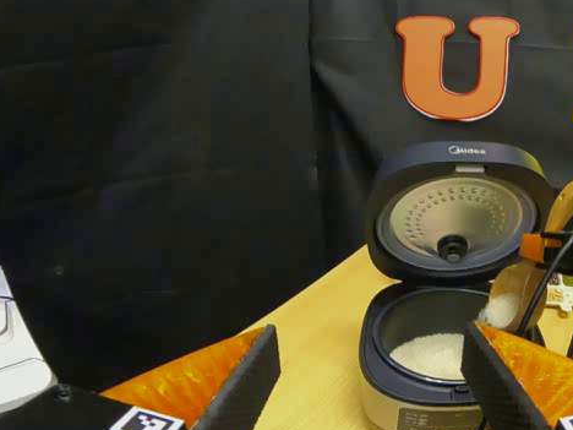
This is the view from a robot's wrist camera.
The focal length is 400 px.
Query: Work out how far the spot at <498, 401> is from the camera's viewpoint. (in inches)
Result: 3.8 inches.
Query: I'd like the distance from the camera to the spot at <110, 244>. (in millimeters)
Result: 911 millimeters.
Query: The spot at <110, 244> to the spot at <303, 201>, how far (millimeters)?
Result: 579 millimeters.
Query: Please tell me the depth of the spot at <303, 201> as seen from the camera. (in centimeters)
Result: 118.0 centimeters.
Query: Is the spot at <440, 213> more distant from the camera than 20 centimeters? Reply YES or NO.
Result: YES.
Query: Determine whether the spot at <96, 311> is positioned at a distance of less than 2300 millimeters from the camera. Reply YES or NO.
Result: YES.
